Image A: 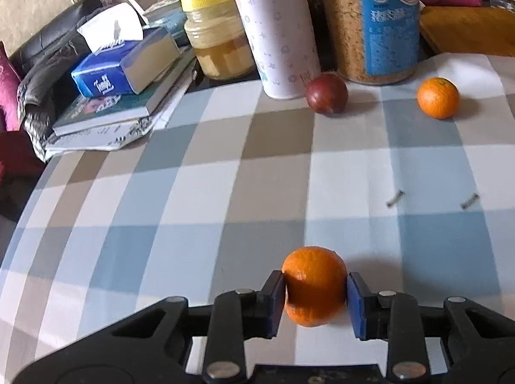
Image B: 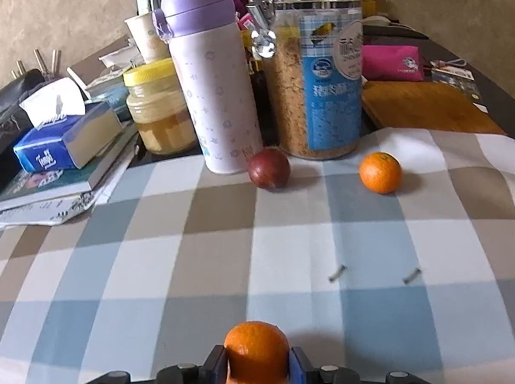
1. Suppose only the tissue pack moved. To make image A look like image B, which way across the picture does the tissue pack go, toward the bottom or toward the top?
Toward the bottom.
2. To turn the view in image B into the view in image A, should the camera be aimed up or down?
Down.
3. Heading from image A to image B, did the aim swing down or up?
Up.
